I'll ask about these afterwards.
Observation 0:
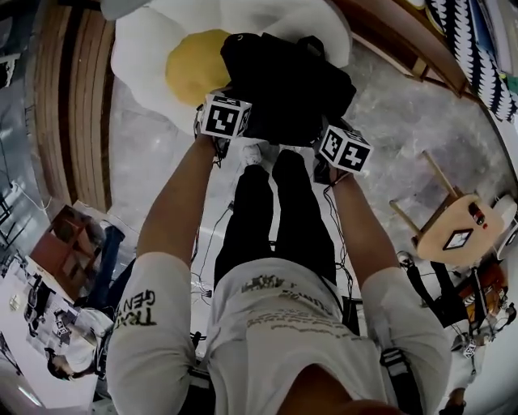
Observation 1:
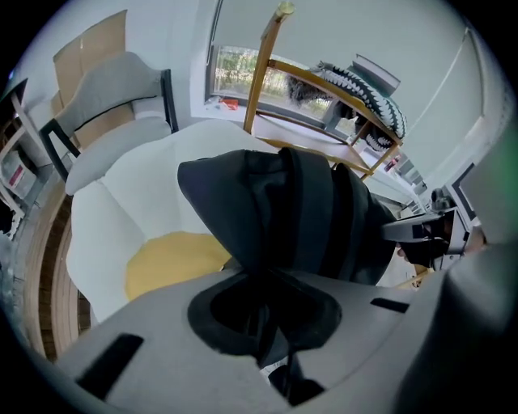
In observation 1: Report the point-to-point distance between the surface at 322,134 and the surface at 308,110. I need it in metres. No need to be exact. Roughly 0.27 m.
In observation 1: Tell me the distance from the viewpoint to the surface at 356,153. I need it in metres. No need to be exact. Roughly 0.58 m.
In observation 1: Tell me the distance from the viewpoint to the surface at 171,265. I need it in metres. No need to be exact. Roughly 0.32 m.
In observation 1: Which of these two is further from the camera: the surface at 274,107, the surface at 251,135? The surface at 274,107.
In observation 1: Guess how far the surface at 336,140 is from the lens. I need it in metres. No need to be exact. Roughly 0.64 m.
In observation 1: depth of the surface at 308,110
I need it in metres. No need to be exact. Roughly 0.70 m.
